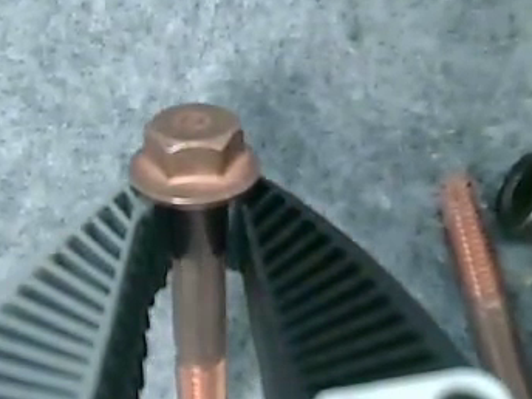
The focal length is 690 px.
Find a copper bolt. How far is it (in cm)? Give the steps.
Position in the image: (478, 271)
Edges: (451, 176), (511, 391)
Apparent size = √((511 − 451)² + (391 − 176)²) = 223 px
True size ≈ 4.5 cm
Depth = focal length × true size ÷ apparent size = 690 × 4.5 ÷ 223 = 13.9 cm
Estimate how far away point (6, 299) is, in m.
0.09
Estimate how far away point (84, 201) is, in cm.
14.9
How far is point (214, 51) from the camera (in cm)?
15.3
